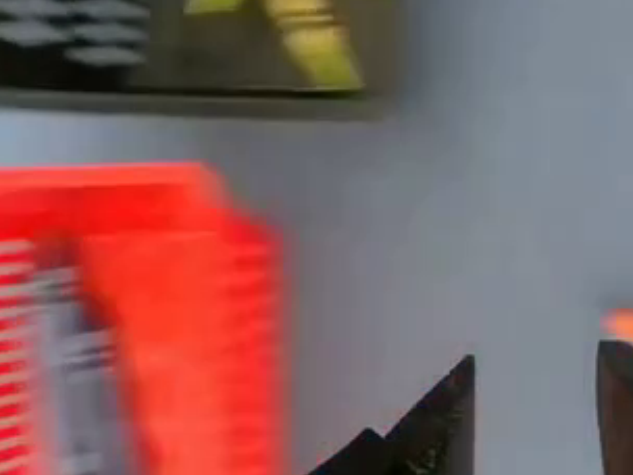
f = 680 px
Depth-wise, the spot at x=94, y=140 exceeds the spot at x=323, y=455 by 32 millimetres.
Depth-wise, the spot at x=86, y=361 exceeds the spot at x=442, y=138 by 38 millimetres.
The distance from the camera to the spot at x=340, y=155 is 205 millimetres.
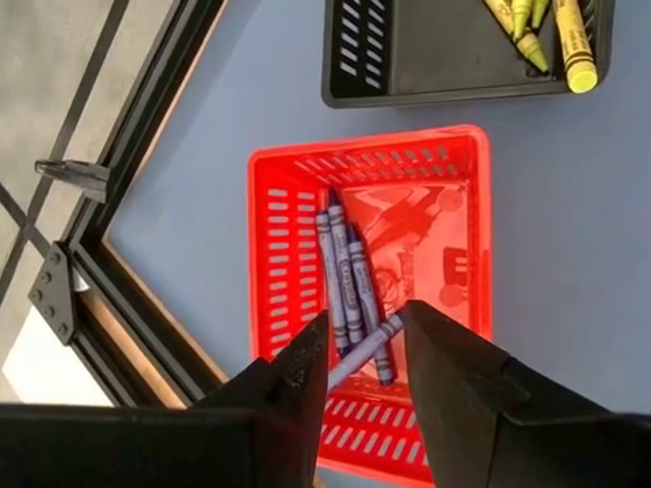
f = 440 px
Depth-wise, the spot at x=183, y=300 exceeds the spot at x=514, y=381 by 247 millimetres.
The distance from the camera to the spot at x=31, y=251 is 1718 millimetres.
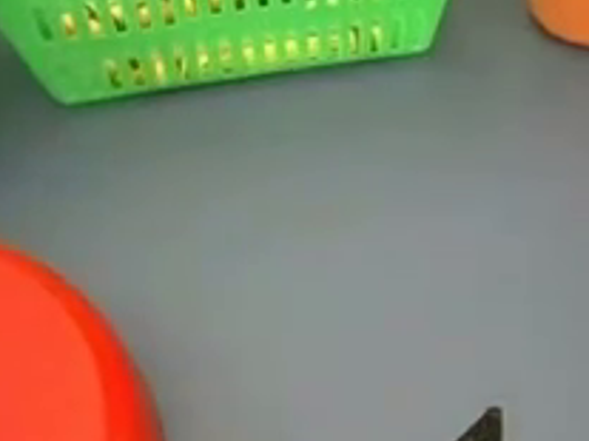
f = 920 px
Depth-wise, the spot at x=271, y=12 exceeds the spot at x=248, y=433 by 57 millimetres.
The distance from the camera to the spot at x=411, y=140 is 295 millimetres.
